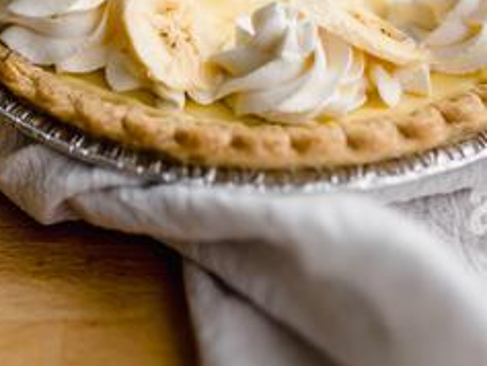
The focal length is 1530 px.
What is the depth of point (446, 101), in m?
0.475
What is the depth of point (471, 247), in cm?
46.4
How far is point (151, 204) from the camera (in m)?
0.447
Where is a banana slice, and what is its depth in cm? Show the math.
Position in the image: (364, 31)
Endpoints: (296, 1), (424, 60)
Size in the image = √((424 − 296)² + (60 − 1)²) = 141 px
Actual size ≈ 4.4 cm
Depth = focal length × actual size / size in the image = 1530 × 4.4 / 141 = 47.7 cm
